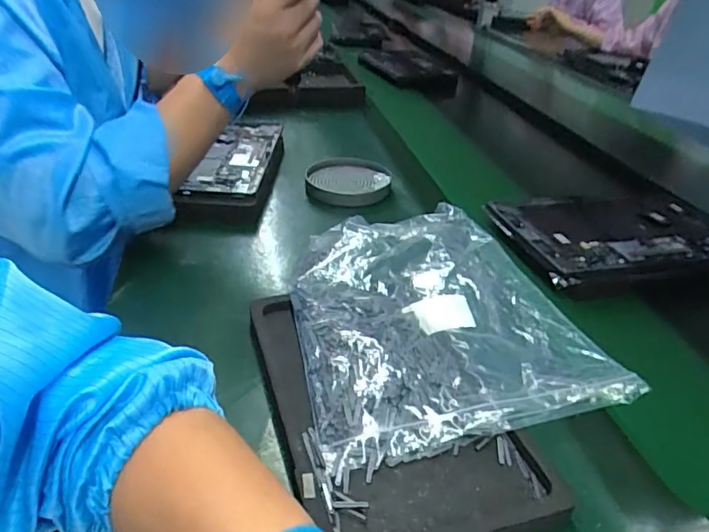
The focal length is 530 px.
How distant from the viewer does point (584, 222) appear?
2.136 feet

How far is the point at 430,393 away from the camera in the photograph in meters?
0.379

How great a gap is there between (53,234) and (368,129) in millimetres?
570

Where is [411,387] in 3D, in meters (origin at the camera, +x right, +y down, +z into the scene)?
(0.040, 0.086, 0.380)

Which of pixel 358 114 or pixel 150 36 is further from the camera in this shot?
pixel 358 114

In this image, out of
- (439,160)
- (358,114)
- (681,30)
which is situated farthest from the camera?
(439,160)

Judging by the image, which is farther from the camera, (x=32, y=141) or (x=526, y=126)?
(x=526, y=126)

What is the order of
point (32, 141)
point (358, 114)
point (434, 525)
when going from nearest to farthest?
point (434, 525), point (32, 141), point (358, 114)

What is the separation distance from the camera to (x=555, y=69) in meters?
1.644

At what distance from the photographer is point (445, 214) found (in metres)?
0.604

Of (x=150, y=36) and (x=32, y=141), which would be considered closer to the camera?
(x=32, y=141)

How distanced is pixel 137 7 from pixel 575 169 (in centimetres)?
93.4

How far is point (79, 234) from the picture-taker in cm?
47.8

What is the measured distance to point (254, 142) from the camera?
776mm

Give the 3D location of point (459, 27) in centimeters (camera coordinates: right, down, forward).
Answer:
(41.8, -95.1, 215.6)

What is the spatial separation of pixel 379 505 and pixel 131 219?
1.164 ft

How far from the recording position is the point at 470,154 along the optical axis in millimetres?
1191

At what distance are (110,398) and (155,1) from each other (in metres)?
0.711

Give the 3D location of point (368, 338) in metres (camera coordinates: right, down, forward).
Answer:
(0.010, 0.055, 0.409)

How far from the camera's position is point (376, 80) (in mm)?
1176

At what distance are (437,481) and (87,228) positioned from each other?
1.216 feet

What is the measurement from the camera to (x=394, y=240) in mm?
577

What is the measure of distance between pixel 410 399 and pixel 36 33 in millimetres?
461
